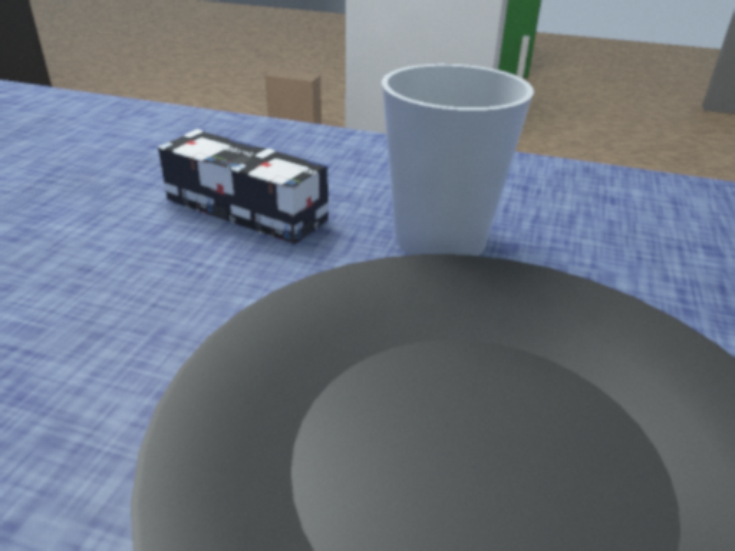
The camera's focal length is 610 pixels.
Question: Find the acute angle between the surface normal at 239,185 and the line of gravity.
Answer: 90°

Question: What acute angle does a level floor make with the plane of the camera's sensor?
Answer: 56°

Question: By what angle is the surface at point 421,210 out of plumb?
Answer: 7°

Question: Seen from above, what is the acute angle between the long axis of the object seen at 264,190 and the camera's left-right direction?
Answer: 31°

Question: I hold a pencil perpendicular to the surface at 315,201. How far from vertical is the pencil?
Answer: 90°

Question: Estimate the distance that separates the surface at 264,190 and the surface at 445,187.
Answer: 11.7 centimeters

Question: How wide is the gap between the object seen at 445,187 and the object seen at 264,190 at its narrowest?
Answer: 4.3 centimeters

